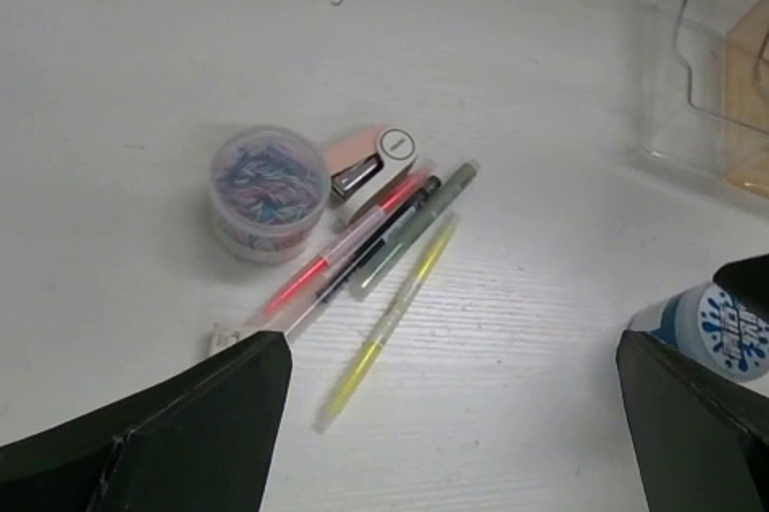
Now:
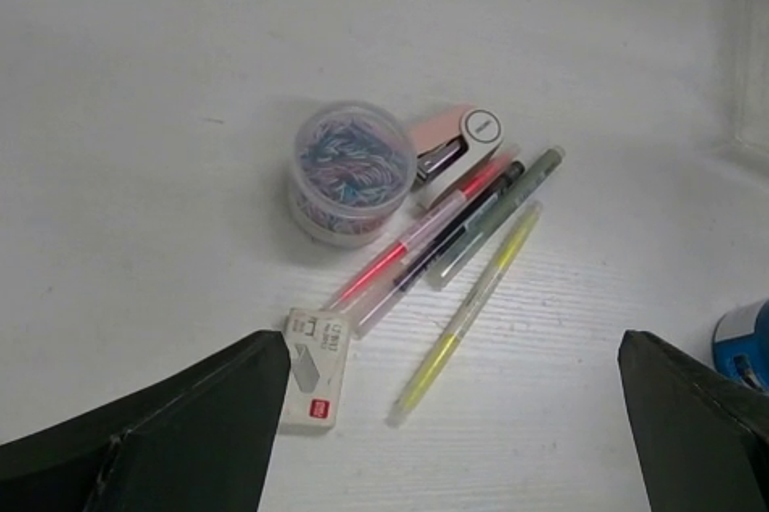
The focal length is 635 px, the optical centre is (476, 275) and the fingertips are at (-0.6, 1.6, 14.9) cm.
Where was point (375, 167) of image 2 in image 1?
[291, 186]
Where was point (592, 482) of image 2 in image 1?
[513, 475]
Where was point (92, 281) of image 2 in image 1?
[15, 305]
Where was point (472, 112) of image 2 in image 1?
[387, 131]
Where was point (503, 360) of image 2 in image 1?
[425, 365]
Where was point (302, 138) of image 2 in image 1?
[219, 161]
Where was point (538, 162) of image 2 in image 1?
[454, 176]
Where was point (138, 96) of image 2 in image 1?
[55, 124]
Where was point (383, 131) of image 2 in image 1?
[298, 153]
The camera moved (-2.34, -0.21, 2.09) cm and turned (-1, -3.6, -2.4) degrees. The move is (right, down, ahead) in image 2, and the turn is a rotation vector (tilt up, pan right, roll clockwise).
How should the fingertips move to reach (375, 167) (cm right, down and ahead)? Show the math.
In image 1: (291, 186)
Lens distortion: small
Without the rotation = (291, 186) rotated by (1, 3.6, 2.4) degrees = (337, 169)
Shift in x = 337 - 375 = -38 px
Pixels from centre = 337 - 476 = -139 px
Depth = (focal length · move right - pixels from centre · move ahead) / shift = (635 · (-2.34) - (-139) · 2.09) / (-38) = (-1485.9 - (-290.51)) / (-38) = -1195.39 / (-38) = 31.5 cm
Right of the camera = (x - centre x) · depth / focal length = (375 - 476) · 31.5 / 635 = -5.0 cm
Down from the camera = (y - centre y) · depth / focal length = (167 - 275) · 31.5 / 635 = -5.4 cm
Offset = (right, down, depth) - fingertips = (-5.0, -5.4, 31.5) - (-0.6, 1.6, 14.9) = (-4.4, -7.0, 16.6) cm
Is that point where the fingertips would close? no
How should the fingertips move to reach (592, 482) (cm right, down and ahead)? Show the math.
In image 1: (513, 475)
Lens distortion: small
Without the rotation = (513, 475) rotated by (1, 3.6, 2.4) degrees = (545, 466)
Shift in x = 545 - 592 = -47 px
Pixels from centre = 545 - 476 = 69 px
Depth = (focal length · move right - pixels from centre · move ahead) / shift = (635 · (-2.34) - 69 · 2.09) / (-47) = (-1485.9 - 144.21) / (-47) = -1630.11 / (-47) = 34.7 cm
Right of the camera = (x - centre x) · depth / focal length = (592 - 476) · 34.7 / 635 = 6.3 cm
Down from the camera = (y - centre y) · depth / focal length = (482 - 275) · 34.7 / 635 = 11.3 cm
Offset = (right, down, depth) - fingertips = (6.3, 11.3, 34.7) - (-0.6, 1.6, 14.9) = (6.9, 9.7, 19.8) cm
Is that point where the fingertips would close? no
